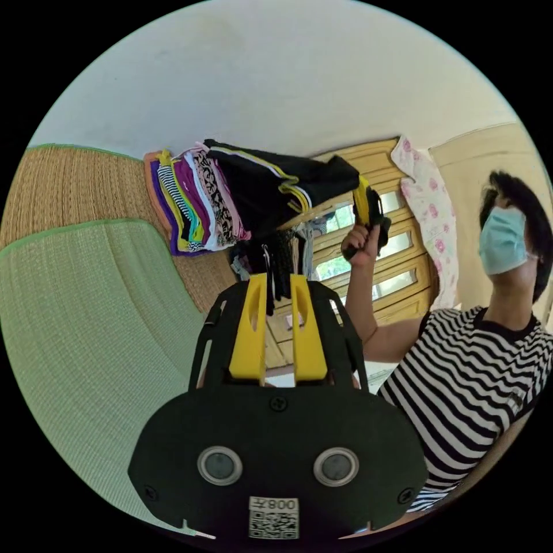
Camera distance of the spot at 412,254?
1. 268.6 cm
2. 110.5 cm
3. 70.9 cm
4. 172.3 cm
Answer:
2.
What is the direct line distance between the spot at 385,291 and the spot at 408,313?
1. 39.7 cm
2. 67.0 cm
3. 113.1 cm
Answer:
1.
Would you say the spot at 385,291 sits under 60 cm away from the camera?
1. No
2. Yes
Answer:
1.
